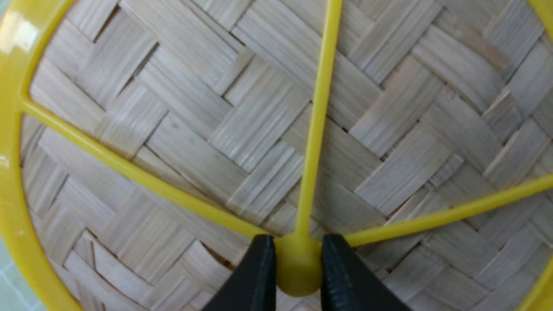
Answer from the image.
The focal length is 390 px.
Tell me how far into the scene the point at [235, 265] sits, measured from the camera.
13.1 centimeters.

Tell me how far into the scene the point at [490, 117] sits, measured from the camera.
11.6 centimeters.

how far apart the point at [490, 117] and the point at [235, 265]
9.2 centimeters.

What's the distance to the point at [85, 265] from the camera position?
14.7 centimeters.

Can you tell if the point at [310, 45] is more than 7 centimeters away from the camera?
Yes.

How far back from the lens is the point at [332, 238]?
11.1 centimeters.

